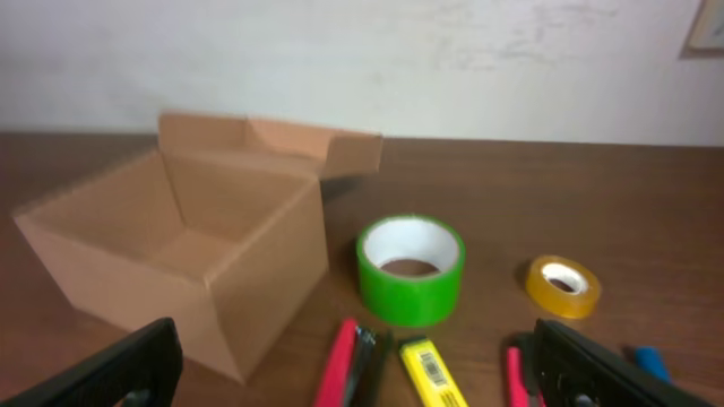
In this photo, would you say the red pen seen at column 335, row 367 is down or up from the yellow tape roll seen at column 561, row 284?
Down.
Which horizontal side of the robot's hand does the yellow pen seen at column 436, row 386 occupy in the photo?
Right.
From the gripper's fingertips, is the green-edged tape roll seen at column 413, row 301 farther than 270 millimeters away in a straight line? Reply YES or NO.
NO.
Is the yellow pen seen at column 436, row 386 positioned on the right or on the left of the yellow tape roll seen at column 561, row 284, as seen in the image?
Left.
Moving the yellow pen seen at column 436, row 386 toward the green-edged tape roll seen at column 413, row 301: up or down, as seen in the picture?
Up.
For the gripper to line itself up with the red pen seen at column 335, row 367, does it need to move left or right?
Left.
